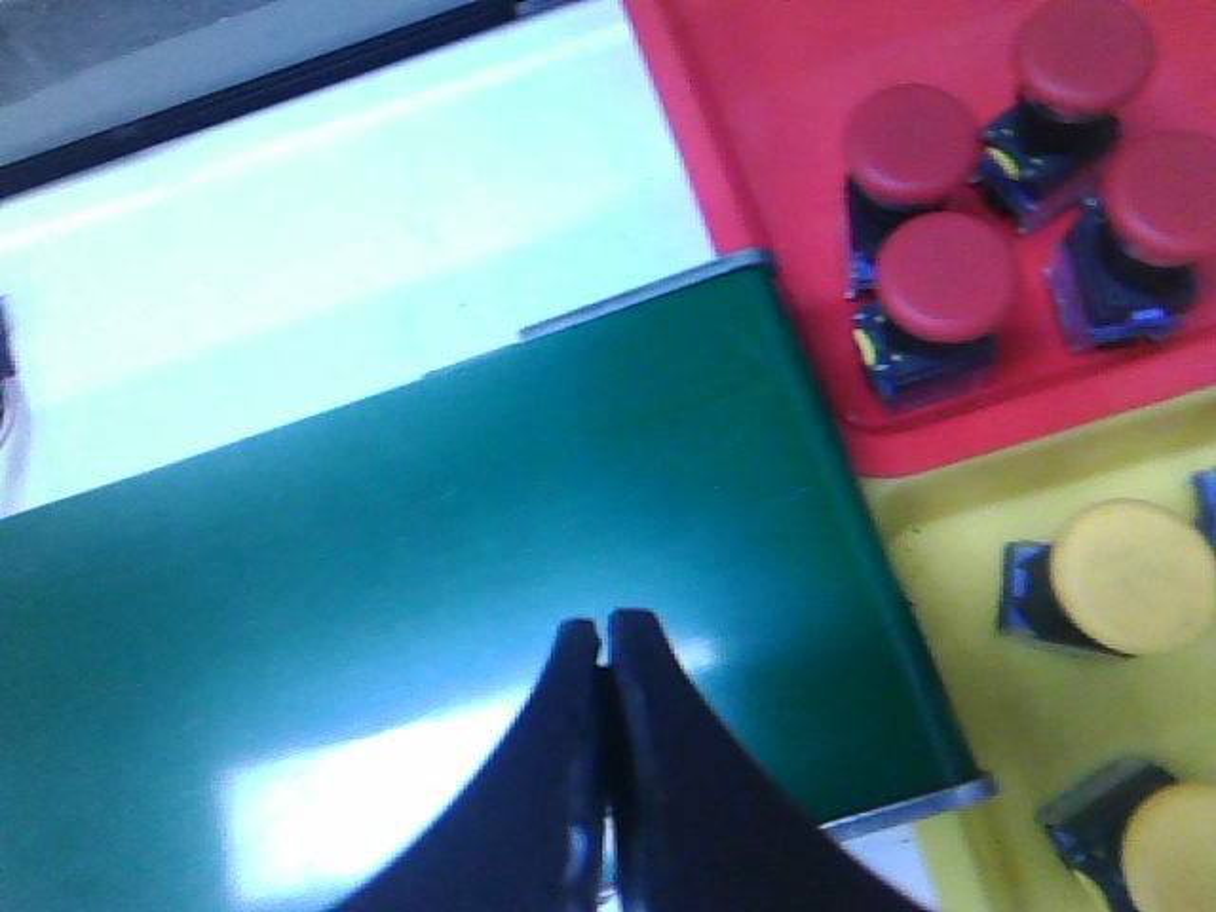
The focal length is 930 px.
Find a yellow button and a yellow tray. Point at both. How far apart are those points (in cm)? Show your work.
Yellow button: pixel (1133, 570), depth ≈ 23.0 cm
Yellow tray: pixel (1045, 717), depth ≈ 29.3 cm
Offset across the image ≈ 5.5 cm
Depth offset = 29.3 - 23.0 = 6.3 cm
Total distance = √(offset across the image² + depth offset²) = √(5.5² + 6.3²) = 8.4 cm
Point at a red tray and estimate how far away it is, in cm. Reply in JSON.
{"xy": [762, 80], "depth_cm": 37.2}
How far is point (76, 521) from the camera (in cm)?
28.6
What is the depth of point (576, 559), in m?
0.260
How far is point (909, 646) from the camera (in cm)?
24.2
